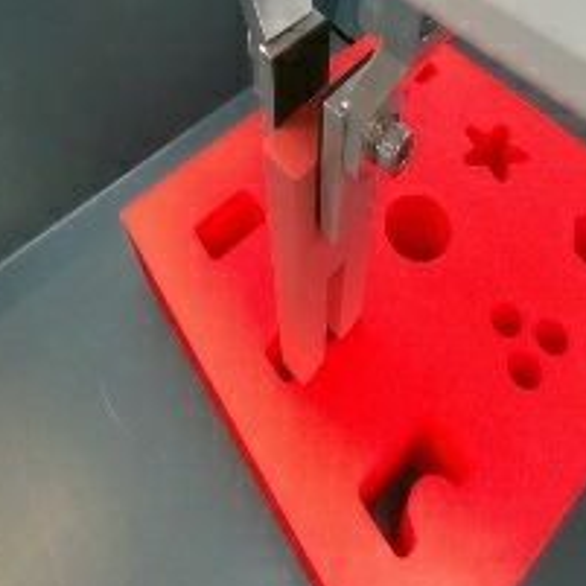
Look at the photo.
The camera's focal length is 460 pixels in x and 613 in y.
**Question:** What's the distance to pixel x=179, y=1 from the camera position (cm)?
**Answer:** Approximately 32.3 cm.

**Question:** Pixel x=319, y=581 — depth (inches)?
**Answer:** The camera is 7.1 in from pixel x=319, y=581.

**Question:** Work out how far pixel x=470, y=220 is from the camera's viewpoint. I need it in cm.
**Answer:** 24.1 cm, roughly.

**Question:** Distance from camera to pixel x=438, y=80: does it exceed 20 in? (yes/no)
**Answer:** no

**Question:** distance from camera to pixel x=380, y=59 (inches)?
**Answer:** It's roughly 4.1 in from the lens.

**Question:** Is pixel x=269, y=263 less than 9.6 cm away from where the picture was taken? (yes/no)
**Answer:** no

